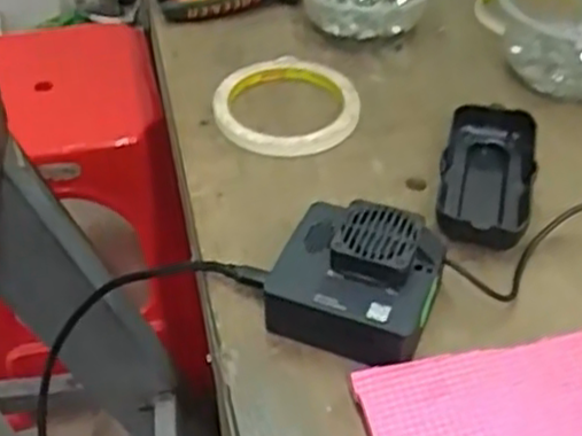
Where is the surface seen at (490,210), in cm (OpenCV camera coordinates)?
(12.2, -0.5, 49.7)

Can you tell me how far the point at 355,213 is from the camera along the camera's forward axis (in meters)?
0.41

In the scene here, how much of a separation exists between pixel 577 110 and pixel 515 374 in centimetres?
24.1

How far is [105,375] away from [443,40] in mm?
602

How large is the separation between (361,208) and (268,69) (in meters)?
0.19

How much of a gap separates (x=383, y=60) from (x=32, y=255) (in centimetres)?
40.2

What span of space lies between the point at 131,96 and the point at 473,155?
620 mm

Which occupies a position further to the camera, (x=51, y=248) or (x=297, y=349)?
(x=51, y=248)

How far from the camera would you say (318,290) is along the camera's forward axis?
15.70 inches

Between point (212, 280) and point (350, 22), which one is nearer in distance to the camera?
point (212, 280)

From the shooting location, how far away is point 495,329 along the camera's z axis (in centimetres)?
42.1

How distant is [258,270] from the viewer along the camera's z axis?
435mm

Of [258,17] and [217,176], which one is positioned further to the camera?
[258,17]

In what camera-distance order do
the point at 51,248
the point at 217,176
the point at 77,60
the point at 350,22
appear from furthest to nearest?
1. the point at 77,60
2. the point at 51,248
3. the point at 350,22
4. the point at 217,176

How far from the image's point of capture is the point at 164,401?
98.2 cm

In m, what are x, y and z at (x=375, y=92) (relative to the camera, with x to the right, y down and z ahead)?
(0.059, -0.087, 0.562)

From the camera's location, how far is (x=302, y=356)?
40.7cm

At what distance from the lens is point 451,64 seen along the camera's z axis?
23.15 inches

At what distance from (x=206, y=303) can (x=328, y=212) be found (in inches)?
3.26

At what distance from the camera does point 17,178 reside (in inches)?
27.36

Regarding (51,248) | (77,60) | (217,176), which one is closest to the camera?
(217,176)

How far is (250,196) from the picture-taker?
1.631 ft

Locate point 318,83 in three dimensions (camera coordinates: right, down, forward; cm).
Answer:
(1.9, -9.3, 55.9)
